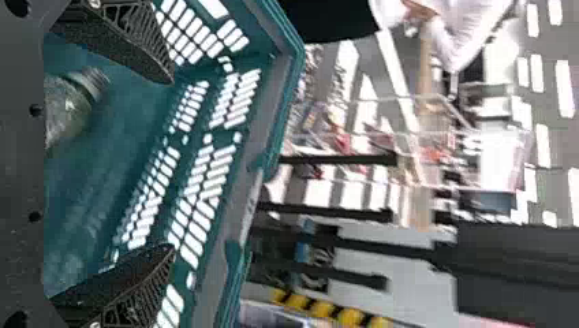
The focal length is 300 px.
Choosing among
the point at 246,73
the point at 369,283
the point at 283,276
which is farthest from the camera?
the point at 283,276

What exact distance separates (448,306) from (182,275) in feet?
5.799

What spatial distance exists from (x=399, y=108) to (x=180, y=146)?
4602 millimetres

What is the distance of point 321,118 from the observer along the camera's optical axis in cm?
196.6

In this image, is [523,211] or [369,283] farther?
[523,211]

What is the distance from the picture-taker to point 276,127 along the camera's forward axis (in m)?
0.342

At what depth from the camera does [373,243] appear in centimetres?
115.8

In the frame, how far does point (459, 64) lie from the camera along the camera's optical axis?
117.2 centimetres

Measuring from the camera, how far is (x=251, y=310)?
178.9cm

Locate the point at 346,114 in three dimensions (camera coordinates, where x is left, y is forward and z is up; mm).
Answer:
(-539, 3067, 502)

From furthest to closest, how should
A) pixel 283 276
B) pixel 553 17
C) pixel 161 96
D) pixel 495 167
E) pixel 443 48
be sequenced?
pixel 553 17 > pixel 283 276 > pixel 495 167 > pixel 443 48 > pixel 161 96

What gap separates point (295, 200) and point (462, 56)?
5.173 feet

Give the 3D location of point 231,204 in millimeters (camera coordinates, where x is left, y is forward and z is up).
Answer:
(67, 320, -45)

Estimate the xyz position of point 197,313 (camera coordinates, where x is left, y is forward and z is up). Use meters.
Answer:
(0.092, 0.280, -0.143)

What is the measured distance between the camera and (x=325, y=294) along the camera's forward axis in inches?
76.94

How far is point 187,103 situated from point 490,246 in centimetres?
106.1

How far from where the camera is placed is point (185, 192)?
1.225 feet

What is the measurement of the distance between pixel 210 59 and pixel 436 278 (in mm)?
1802

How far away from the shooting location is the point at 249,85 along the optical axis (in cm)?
39.8

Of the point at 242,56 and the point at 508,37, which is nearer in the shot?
the point at 242,56

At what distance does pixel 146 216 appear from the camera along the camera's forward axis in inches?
15.36

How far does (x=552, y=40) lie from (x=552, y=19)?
339 mm

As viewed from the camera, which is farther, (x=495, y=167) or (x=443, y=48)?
(x=495, y=167)
